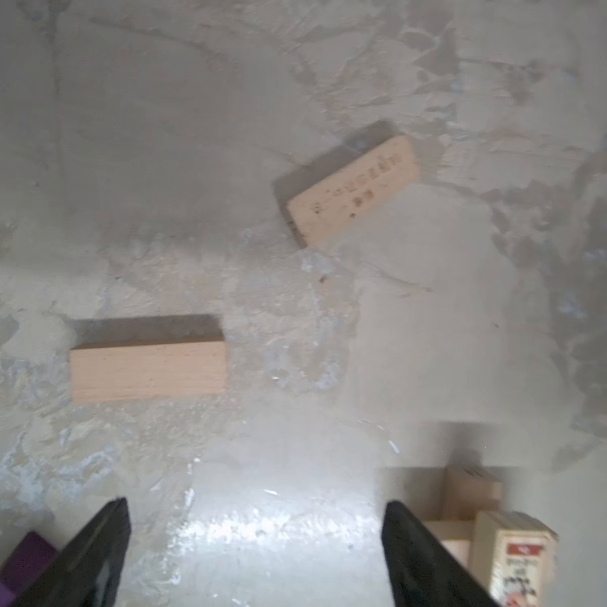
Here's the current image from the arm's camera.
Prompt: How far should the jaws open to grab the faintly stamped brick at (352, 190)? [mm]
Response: Roughly 25 mm.

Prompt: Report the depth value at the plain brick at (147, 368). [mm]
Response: About 169 mm.

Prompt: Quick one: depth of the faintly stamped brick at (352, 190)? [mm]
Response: 179 mm or so.

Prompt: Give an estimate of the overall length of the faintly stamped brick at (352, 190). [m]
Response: That's around 0.075 m.

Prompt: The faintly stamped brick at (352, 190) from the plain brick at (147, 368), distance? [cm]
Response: About 13.5 cm.

